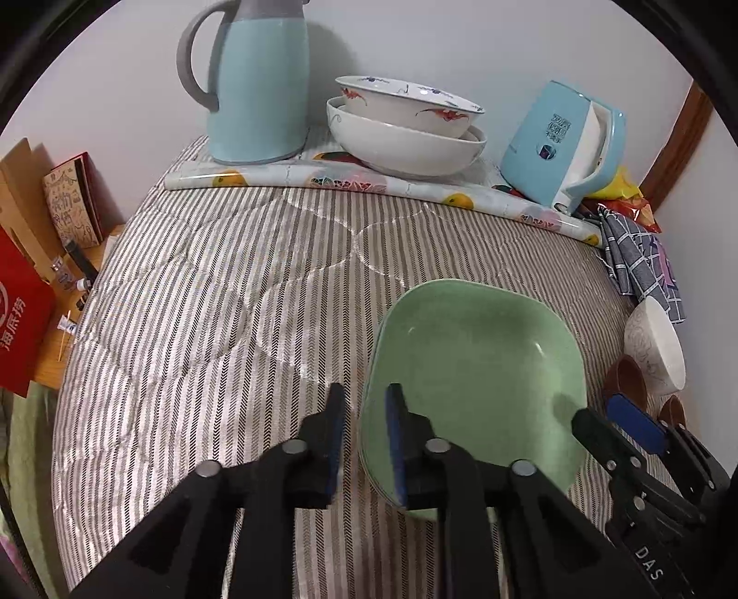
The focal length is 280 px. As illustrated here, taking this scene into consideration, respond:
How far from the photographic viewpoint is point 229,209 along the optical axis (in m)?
0.24

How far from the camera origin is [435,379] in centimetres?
16.8

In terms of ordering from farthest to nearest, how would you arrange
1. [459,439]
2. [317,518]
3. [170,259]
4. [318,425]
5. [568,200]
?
[568,200]
[170,259]
[459,439]
[317,518]
[318,425]

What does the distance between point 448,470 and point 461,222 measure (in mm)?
272

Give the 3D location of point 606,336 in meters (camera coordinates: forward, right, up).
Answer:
(0.239, 0.282, -0.019)

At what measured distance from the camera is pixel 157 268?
195mm

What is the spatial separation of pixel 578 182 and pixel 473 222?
18.0 cm

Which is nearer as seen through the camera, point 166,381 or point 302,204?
point 166,381

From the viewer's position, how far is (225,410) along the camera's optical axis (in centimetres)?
15.3

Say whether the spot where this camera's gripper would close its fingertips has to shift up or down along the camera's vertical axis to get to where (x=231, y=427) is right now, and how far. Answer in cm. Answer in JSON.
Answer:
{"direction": "down", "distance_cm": 3.0}

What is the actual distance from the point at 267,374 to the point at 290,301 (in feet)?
0.19

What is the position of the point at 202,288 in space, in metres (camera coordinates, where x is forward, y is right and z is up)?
(0.193, -0.125, 0.025)

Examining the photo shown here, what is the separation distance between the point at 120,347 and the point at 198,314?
73 millimetres

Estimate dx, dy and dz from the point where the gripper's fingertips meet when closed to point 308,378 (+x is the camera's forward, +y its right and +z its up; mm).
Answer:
(43, -35, -2)

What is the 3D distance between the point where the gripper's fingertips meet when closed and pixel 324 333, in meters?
0.07

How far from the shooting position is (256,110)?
224 mm

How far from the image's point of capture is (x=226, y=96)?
201 mm

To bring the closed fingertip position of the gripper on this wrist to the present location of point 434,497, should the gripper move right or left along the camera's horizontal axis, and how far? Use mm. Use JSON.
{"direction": "right", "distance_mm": 19}

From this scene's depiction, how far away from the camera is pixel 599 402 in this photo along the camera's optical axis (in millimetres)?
194

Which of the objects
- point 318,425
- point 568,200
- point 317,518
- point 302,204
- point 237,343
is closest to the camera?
point 318,425

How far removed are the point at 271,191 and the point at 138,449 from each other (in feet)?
0.85

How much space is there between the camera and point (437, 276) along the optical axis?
9.16 inches

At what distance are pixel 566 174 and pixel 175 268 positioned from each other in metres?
0.47

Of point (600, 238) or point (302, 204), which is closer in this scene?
point (302, 204)

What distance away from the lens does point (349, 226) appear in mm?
249

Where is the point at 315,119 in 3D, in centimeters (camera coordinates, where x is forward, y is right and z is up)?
(35.5, -7.5, 31.2)

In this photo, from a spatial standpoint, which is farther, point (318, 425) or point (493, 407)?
point (493, 407)
